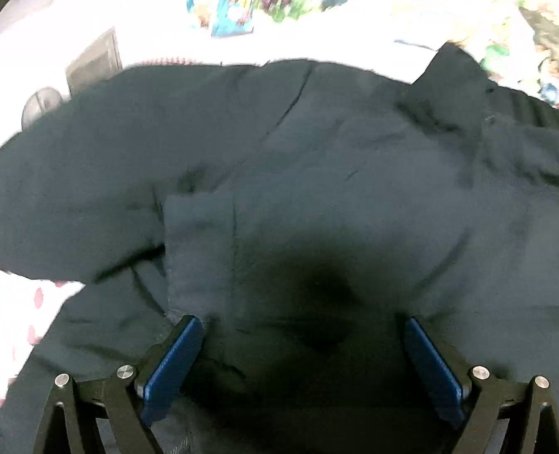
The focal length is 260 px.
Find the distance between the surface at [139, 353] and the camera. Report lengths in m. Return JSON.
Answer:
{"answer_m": 0.121}
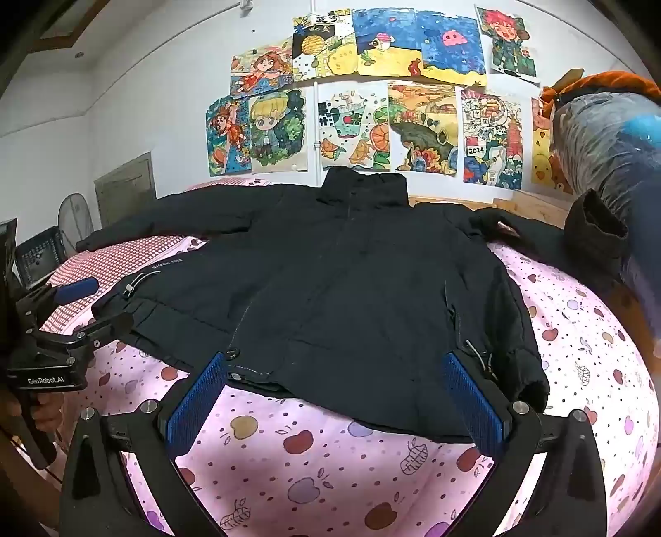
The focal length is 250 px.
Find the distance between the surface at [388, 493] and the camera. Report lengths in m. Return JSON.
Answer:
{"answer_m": 0.108}
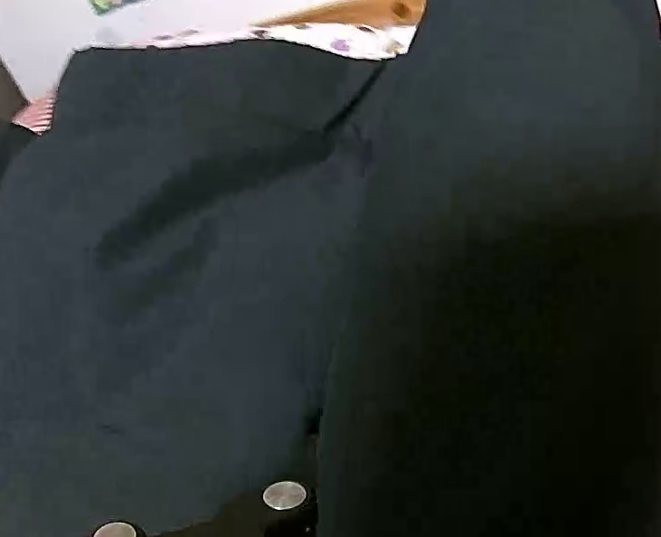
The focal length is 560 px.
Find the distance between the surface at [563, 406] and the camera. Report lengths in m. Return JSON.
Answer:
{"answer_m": 0.072}
